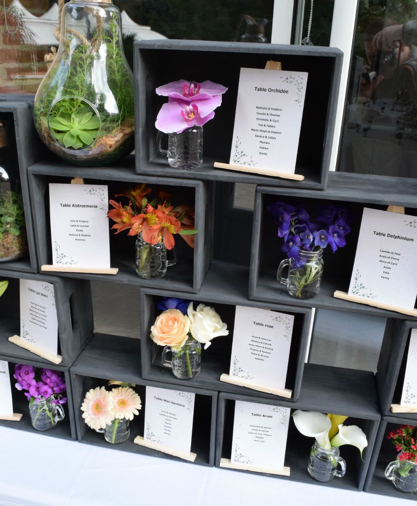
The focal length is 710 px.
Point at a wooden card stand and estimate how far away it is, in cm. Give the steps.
Location: (260, 170)
Edge pixels: (258, 173), (272, 60)
Apparent size = √((272 - 258)² + (173 - 60)²) = 114 px
True size ≈ 16.5 cm
Depth = focal length · true size / apparent size = 710 · 16.5 / 114 = 102.8 cm
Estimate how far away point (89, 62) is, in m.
1.041
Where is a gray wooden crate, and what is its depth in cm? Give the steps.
Location: (220, 127)
Edge pixels: (136, 92), (334, 114)
Apparent size = √((334 - 136)² + (114 - 92)²) = 199 px
True size ≈ 30.8 cm
Depth = focal length · true size / apparent size = 710 · 30.8 / 199 = 109.9 cm
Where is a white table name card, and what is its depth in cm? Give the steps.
Location: (268, 122)
Edge pixels: (261, 173), (275, 70)
Apparent size = √((275 - 261)² + (173 - 70)²) = 104 px
True size ≈ 15.2 cm
Depth = focal length · true size / apparent size = 710 · 15.2 / 104 = 103.8 cm
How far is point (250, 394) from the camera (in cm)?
117.2
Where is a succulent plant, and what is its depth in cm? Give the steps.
Location: (75, 128)
Edge pixels: (51, 131), (99, 125)
Apparent size = √((99 - 51)² + (131 - 125)²) = 48 px
True size ≈ 7.2 cm
Depth = focal length · true size / apparent size = 710 · 7.2 / 48 = 106.5 cm
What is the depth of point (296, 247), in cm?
107.8
